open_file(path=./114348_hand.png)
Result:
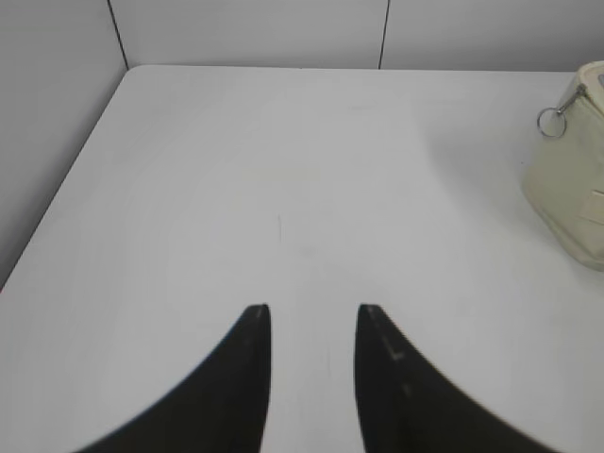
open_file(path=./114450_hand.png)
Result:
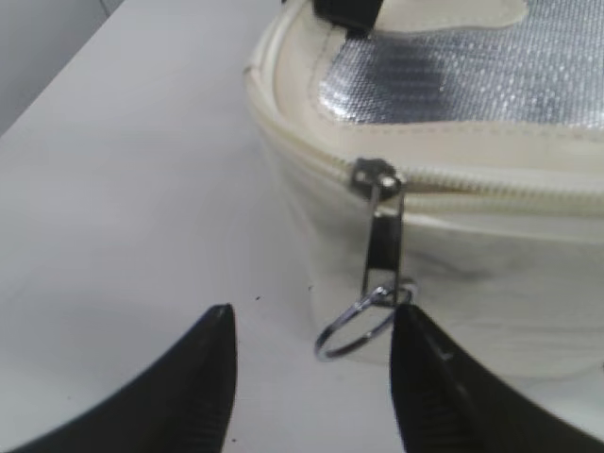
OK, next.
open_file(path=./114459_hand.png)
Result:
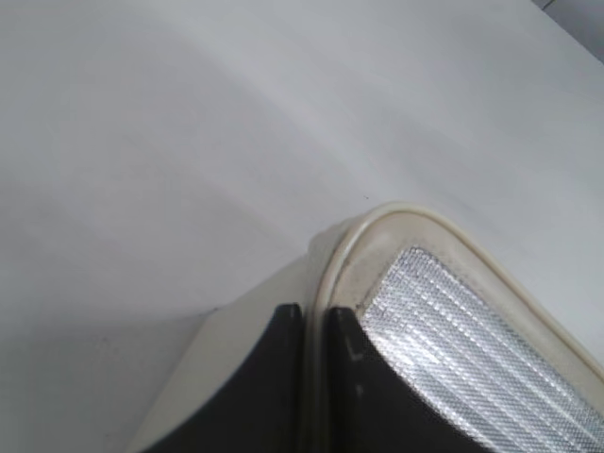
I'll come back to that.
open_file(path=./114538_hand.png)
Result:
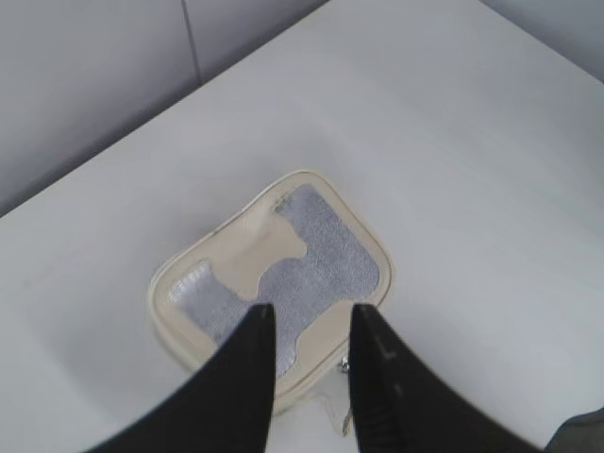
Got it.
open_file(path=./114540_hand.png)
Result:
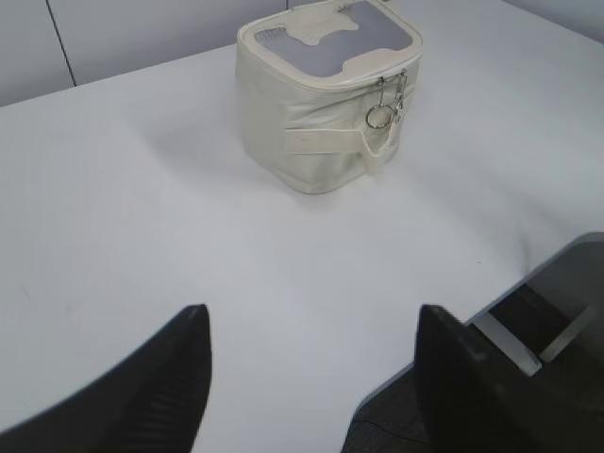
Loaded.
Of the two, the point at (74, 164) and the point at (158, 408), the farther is the point at (74, 164).
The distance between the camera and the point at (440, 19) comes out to eighty-four centimetres.
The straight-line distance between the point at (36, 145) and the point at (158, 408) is fifty-seven centimetres.
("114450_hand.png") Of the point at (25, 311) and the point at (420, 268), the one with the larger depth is the point at (25, 311).
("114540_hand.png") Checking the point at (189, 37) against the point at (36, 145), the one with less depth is the point at (36, 145).
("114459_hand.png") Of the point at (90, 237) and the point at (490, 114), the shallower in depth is the point at (90, 237).
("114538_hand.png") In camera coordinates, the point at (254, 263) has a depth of thirty-six centimetres.
